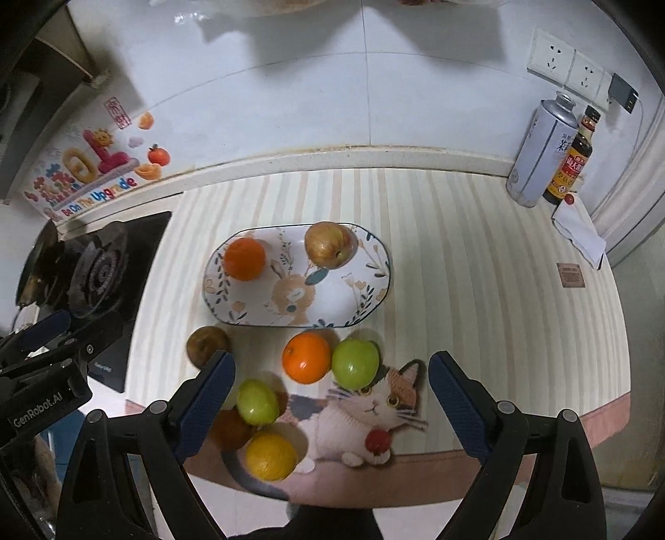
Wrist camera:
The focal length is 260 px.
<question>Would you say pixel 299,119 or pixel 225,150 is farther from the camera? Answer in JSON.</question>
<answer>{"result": "pixel 225,150"}</answer>
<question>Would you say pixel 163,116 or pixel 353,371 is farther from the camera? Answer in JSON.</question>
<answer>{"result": "pixel 163,116"}</answer>
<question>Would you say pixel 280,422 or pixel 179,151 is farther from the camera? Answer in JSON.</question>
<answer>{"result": "pixel 179,151"}</answer>
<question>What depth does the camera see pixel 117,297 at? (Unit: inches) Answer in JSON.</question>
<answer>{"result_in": 15.9}</answer>
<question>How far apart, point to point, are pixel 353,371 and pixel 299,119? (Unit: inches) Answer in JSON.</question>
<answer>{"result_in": 15.7}</answer>
